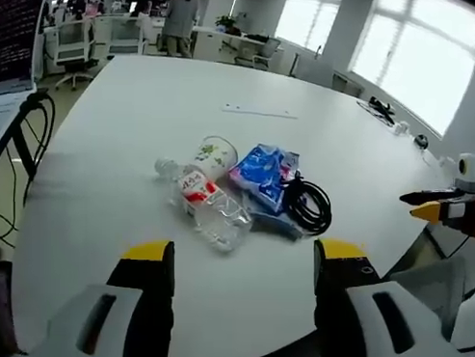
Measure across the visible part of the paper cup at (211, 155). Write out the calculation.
True size ≈ 6.2 cm
Edges: (199, 146), (229, 168)
Size in the image = √((229 - 199)² + (168 - 146)²) = 37 px
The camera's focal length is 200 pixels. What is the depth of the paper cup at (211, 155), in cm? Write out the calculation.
Depth = focal length · true size / size in the image = 200 · 6.2 / 37 = 33.5 cm
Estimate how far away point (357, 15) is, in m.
2.310
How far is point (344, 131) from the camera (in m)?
0.769
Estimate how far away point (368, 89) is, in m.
2.400
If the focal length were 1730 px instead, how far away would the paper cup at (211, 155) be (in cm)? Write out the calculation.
Depth = focal length · true size / size in the image = 1730 · 6.2 / 37 = 289.9 cm
